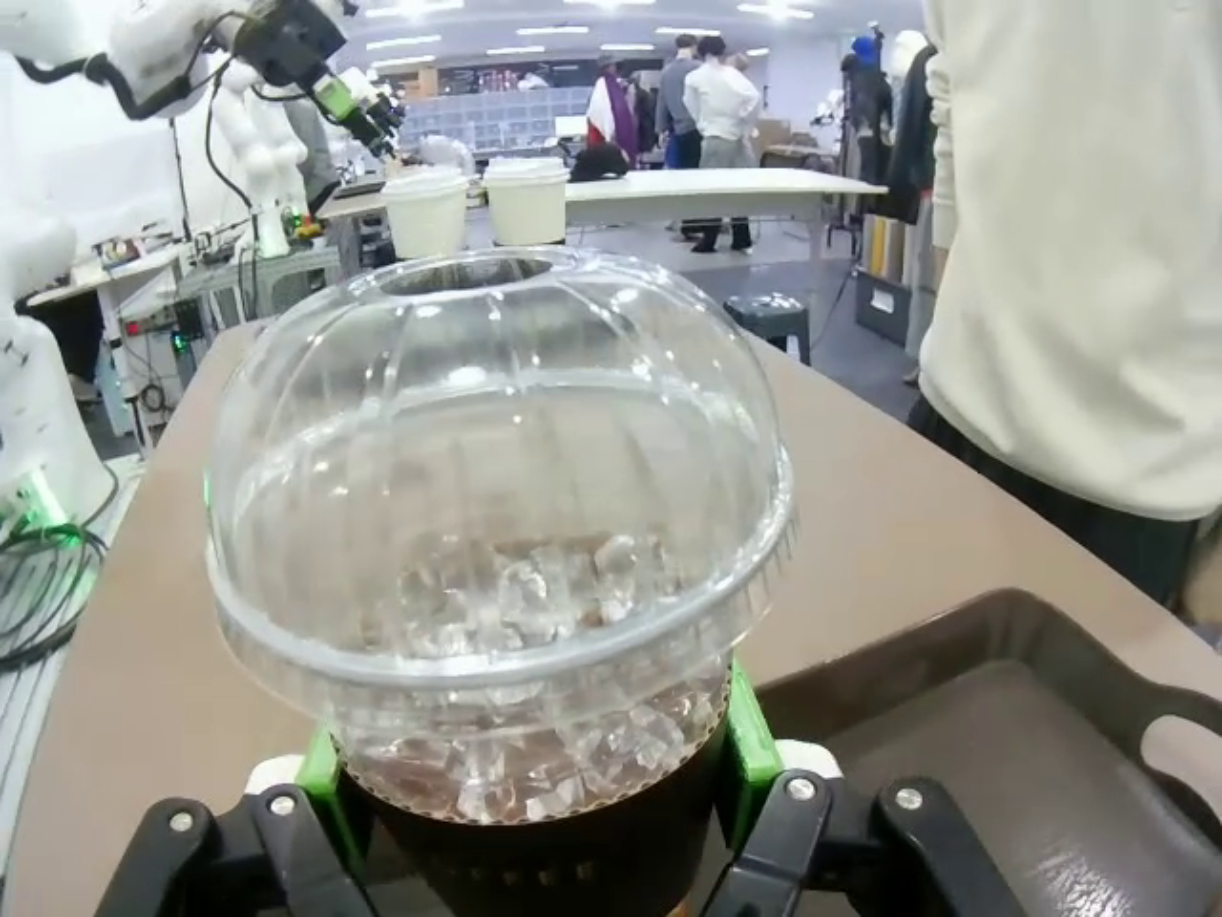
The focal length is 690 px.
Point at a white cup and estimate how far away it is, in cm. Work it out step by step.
Location: (524, 186)
Edges: (490, 203), (565, 200)
Span in pixels = sqrt((565 - 490)^2 + (203 - 200)^2) = 75 px
Real span: about 8.6 cm
Distance = focal length * real span / span in pixels = 690 * 8.6 / 75 = 79.1 cm
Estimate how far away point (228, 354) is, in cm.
74.9
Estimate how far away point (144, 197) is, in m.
1.878
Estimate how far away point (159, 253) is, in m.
1.987
